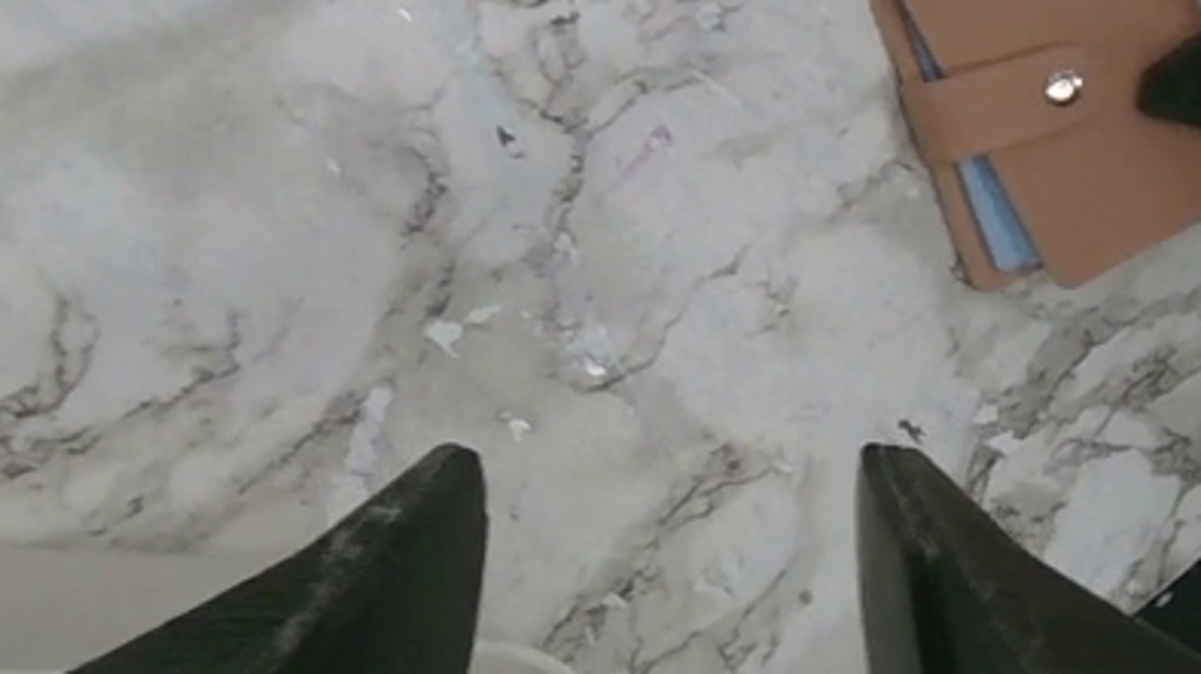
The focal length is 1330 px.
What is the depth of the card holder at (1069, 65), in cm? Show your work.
True size ~ 8.4 cm
Opposite edges: (911, 129), (1199, 13)
Size in the image = sqrt((1199 - 911)**2 + (129 - 13)**2) = 310 px
Distance from the camera = focal length * true size / size in the image = 1330 * 8.4 / 310 = 36.0 cm
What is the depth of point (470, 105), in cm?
29.5
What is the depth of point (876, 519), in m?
0.132
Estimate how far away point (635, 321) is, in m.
0.317
